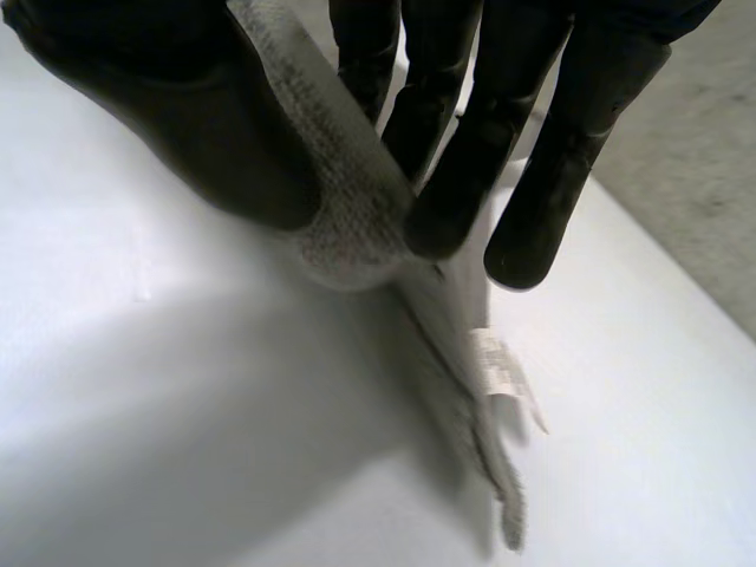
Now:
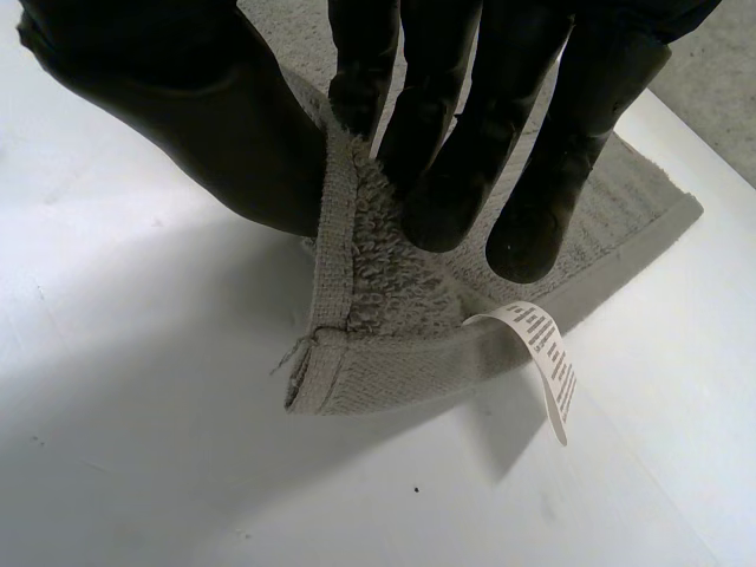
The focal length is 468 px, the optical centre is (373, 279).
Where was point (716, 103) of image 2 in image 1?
[662, 204]
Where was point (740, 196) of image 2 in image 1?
[687, 301]
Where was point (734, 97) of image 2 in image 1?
[678, 201]
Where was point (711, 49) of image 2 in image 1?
[656, 155]
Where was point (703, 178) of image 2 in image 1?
[652, 284]
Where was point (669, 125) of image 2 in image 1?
[619, 225]
